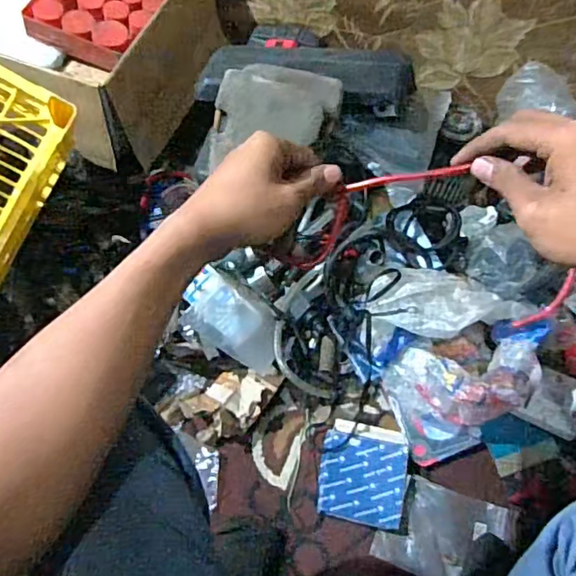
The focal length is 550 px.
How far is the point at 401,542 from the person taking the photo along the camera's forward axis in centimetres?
70.2

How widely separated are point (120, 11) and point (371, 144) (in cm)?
47.7

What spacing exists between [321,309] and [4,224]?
1.326ft

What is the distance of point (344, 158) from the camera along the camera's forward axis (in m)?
0.765

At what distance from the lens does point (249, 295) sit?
2.450ft

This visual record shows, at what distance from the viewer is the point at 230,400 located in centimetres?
74.9

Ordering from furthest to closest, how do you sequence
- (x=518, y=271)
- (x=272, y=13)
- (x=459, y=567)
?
(x=272, y=13), (x=518, y=271), (x=459, y=567)

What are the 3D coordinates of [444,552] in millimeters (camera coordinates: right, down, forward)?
(199, 339, 698)

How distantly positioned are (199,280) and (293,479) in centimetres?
30.0

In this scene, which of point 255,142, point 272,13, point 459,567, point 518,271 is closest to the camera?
point 255,142

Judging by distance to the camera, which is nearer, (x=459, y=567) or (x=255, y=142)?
(x=255, y=142)

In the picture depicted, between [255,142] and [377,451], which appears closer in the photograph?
[255,142]

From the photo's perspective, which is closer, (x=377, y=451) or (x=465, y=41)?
(x=377, y=451)

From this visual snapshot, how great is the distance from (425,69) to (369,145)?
0.233 m

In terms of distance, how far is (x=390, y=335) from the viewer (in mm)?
726

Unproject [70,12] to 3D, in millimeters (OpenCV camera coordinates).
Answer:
(-346, -439, 866)

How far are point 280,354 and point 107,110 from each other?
1.335ft

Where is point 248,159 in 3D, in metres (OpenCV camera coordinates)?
(-0.028, -0.091, 0.385)

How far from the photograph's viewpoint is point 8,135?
0.594 meters

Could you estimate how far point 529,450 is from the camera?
737 mm

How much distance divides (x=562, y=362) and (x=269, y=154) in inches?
24.03

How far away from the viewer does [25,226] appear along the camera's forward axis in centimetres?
69.4

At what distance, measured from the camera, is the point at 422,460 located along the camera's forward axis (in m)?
0.743
